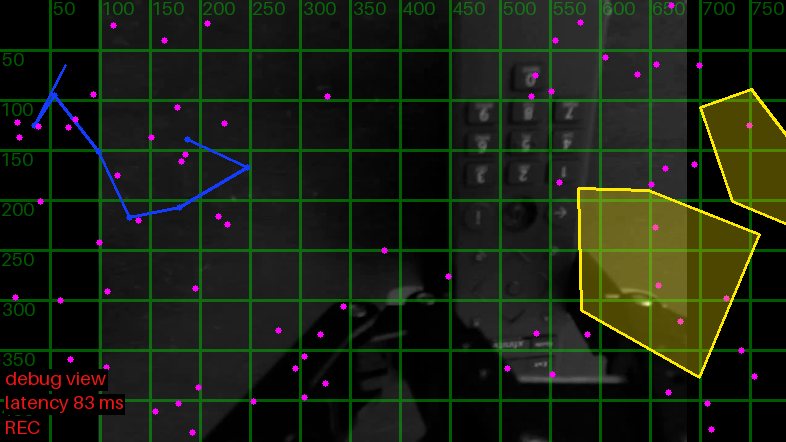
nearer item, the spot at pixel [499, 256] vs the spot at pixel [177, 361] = the spot at pixel [499, 256]
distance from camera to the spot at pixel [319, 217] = 6.4 inches
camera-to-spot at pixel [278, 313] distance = 6.8 inches
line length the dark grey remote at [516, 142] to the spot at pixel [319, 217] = 2.9 inches
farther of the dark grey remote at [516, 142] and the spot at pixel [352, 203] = the spot at pixel [352, 203]
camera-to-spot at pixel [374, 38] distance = 5.8 inches
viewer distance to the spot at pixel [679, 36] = 5.9 inches
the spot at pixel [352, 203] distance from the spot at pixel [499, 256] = 2.2 inches
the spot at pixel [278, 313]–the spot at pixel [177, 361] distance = 1.7 inches
